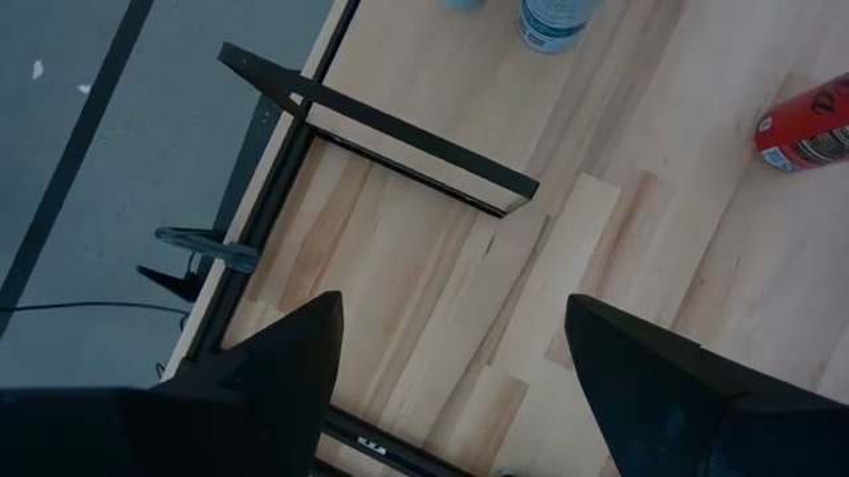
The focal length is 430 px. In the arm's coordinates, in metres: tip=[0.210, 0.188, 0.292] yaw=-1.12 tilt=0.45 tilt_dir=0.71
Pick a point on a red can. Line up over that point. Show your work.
Red can: pixel (803, 127)
Spot straight below the gripper: (479, 289)
Offset right in the image ≈ 0.258 m
Offset up in the image ≈ 0.129 m
Image right, in the arm's axes = (cos(yaw), sin(yaw)) = (cos(-1.12), sin(-1.12)) = (0.436, -0.900)
Image up, in the arm's axes = (-sin(yaw), cos(yaw)) = (0.900, 0.436)
Move = offset right × image right + offset up × image up = 0.258 × (0.436, -0.900) + 0.129 × (0.900, 0.436) = (0.229, -0.176) m
New position = tip + move = (0.210, 0.188) + (0.229, -0.176) = (0.439, 0.012) m
Distance to move = √(0.229² + (-0.176)²) = 0.289 m
Lined up before the move (within 0.02 m)? 0.289 ≥ 0.02, so no
